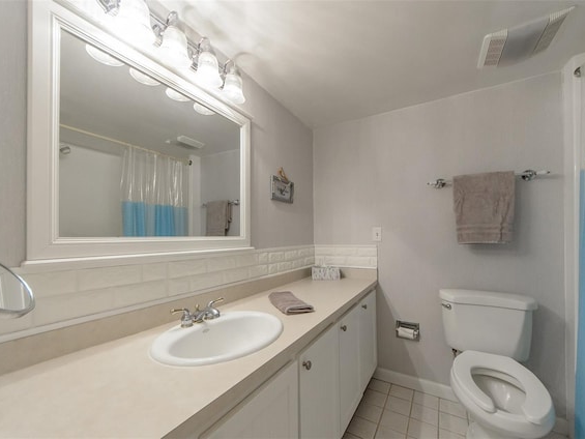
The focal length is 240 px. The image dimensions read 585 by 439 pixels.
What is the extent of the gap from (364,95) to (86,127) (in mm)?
1603

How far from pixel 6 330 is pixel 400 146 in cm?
218

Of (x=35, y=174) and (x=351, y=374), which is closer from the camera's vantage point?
(x=35, y=174)

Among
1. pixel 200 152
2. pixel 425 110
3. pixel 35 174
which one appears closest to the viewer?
pixel 35 174

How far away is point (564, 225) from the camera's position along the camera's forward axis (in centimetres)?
139

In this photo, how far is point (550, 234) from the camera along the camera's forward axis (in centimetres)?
143

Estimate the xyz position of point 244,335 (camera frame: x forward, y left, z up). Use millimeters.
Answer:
(1067, 211, -519)

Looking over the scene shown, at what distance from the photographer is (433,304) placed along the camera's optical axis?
1.71 metres

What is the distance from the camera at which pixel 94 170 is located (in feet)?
2.78

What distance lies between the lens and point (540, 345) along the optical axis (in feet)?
4.70

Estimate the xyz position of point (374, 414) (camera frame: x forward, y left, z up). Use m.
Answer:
(1.52, -0.52, -1.24)

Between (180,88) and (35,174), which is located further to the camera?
(180,88)

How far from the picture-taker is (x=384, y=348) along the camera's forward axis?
187cm

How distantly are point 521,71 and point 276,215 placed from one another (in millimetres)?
1738

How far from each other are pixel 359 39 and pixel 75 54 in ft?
3.90

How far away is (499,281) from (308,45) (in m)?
1.82

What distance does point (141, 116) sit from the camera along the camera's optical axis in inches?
39.3

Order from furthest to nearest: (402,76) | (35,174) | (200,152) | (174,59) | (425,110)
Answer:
(425,110) > (402,76) > (200,152) > (174,59) > (35,174)

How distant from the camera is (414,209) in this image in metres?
1.79

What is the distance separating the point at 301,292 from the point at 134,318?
0.90 meters

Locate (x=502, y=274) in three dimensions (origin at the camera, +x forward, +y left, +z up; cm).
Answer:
(152, -134, -35)

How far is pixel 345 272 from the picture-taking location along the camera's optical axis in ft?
6.60

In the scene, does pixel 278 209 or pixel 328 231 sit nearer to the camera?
pixel 278 209
